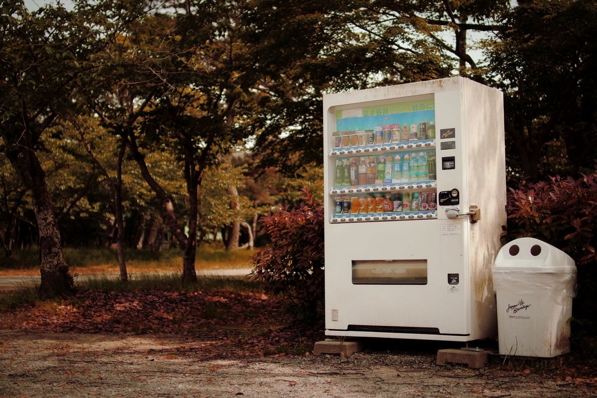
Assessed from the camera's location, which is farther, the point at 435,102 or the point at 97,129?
the point at 97,129

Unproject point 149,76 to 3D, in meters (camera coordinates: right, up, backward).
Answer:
(-2.88, 2.36, -12.75)

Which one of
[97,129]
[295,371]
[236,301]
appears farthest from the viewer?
[97,129]

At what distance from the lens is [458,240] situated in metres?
7.07

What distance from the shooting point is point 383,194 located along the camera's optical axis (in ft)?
25.6

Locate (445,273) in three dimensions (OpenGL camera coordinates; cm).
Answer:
(159, -80, -714)

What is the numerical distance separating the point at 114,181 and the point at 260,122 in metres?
9.89

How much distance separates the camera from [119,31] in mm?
12211

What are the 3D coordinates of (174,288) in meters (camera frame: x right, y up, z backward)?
(-2.68, -1.93, -14.21)

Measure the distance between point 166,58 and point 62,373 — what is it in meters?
5.87

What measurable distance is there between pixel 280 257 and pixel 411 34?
7563mm

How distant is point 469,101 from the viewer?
7332 millimetres

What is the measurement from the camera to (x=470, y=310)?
7.01m

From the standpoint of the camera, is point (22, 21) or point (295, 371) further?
point (22, 21)

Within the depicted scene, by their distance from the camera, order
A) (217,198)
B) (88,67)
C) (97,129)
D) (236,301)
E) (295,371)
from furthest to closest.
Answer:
(217,198) → (97,129) → (236,301) → (88,67) → (295,371)

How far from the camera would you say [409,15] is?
14.9 m

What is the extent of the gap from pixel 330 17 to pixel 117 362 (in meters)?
9.54

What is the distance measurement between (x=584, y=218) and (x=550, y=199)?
0.64 m

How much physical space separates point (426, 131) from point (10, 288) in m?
12.2

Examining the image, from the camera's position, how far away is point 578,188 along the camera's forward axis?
286 inches

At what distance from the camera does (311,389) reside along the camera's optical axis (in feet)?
18.7

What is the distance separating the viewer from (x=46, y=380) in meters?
6.19

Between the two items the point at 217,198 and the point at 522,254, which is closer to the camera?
the point at 522,254
